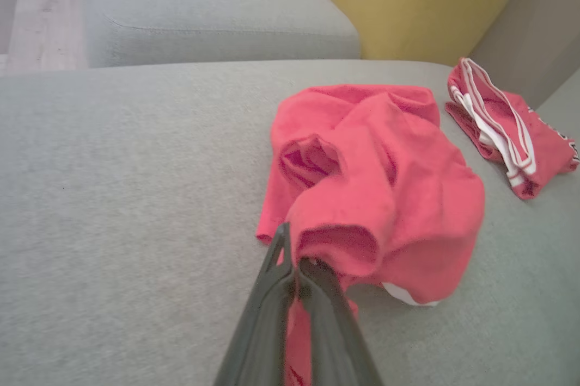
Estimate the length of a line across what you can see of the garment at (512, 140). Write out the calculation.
Actual span ≈ 17.5 cm
Opposite edges: (448, 87), (554, 175)
Apparent span = √((554 − 448)² + (175 − 87)²) = 138 px
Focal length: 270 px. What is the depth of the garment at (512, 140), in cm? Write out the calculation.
Distance from the camera = focal length × actual span / apparent span = 270 × 17.5 / 138 = 34.2 cm
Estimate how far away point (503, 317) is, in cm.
21.4
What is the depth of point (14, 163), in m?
0.178
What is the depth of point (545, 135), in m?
0.349
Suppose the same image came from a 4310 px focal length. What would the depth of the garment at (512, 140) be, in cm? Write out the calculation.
Distance from the camera = focal length × actual span / apparent span = 4310 × 17.5 / 138 = 546.6 cm
